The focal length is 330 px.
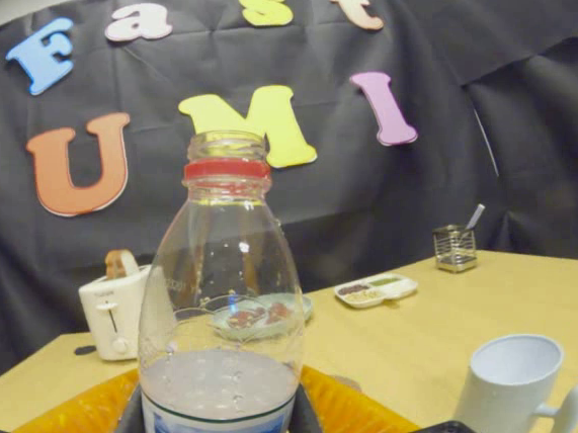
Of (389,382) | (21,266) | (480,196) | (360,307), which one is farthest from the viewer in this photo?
(480,196)

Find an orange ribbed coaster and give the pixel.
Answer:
(74, 418)

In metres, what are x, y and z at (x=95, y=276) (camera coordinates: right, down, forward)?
(-0.482, 0.171, 0.721)

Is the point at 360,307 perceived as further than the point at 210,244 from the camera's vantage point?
Yes

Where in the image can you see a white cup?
(508, 387)

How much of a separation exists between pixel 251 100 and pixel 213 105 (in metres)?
0.114

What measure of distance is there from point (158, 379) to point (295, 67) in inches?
42.69

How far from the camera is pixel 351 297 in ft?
1.990

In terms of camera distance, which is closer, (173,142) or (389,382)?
(389,382)

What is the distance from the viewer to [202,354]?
90 mm

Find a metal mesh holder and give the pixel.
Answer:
(455, 248)

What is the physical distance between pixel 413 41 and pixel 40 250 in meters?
1.572

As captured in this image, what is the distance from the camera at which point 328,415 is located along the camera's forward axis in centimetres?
9.6

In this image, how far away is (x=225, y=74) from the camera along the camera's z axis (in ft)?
3.010

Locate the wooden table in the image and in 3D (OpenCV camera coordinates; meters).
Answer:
[469, 311], at (0.293, 0.157, 0.448)

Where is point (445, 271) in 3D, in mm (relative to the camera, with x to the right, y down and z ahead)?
(360, 130, 681)

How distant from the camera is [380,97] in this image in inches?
40.11

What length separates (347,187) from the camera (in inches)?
36.48

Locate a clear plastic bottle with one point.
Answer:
(221, 311)

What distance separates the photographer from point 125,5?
88.2 cm

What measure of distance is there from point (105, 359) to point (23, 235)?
51.2 centimetres

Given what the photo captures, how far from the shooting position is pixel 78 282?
2.314 ft

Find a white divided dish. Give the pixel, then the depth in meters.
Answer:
(376, 290), 0.620 meters
